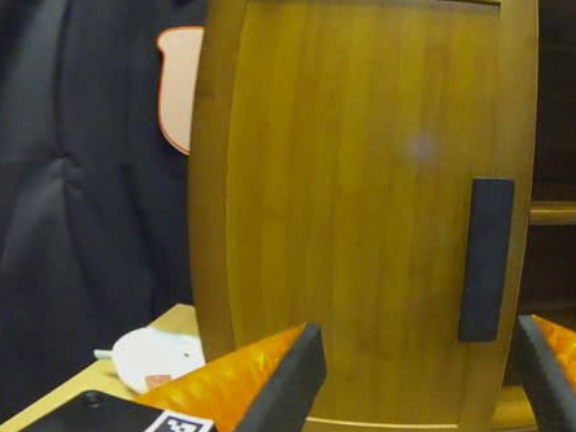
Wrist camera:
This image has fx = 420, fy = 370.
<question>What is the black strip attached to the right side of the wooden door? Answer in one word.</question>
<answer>Handle</answer>
<question>Report the point-to-point distance between the spot at (155, 79) and the spot at (238, 240). Give it in inches. Return JSON.</question>
<answer>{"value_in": 28.9}</answer>
<question>How far off is the dark vertical handle at pixel (485, 258) from the spot at (443, 422) in inches? Return JSON.</question>
<answer>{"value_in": 9.3}</answer>
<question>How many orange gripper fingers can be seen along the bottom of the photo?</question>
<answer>Two fingers</answer>
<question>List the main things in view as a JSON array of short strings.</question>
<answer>["wooden cabinet door", "black handle", "dark curtain", "white rounded object", "pale board with red edge", "orange gripper fingers"]</answer>
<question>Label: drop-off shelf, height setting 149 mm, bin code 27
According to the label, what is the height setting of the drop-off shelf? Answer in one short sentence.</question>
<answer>The height setting is 149 mm.</answer>
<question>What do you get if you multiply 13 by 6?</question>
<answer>Seventy-eight</answer>
<question>Work out how far the spot at (126, 341) is from the camera's viewpoint. Give it in inches. Return JSON.</question>
<answer>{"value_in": 22.4}</answer>
